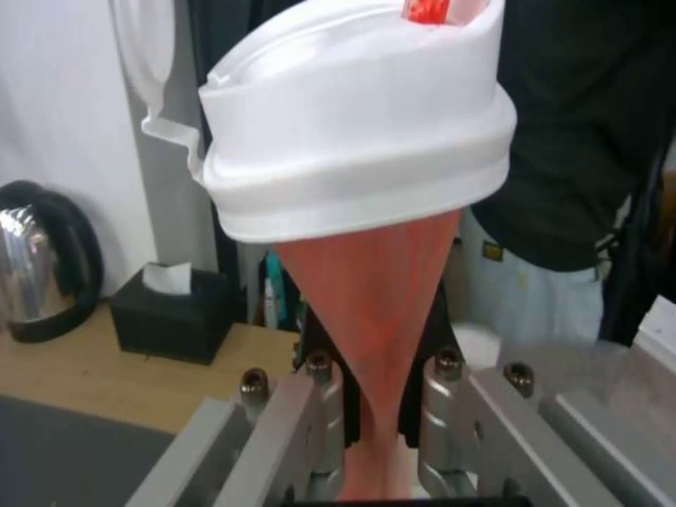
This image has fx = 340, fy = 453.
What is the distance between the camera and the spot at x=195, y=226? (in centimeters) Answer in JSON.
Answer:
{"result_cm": 89}
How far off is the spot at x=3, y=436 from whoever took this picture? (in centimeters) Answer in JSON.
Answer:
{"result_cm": 56}
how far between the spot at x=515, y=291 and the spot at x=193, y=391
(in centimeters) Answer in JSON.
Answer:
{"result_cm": 70}
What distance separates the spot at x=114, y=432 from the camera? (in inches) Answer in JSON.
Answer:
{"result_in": 23}
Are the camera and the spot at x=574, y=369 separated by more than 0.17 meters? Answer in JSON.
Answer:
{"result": true}
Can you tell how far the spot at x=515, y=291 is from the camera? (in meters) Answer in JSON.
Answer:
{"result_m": 0.78}
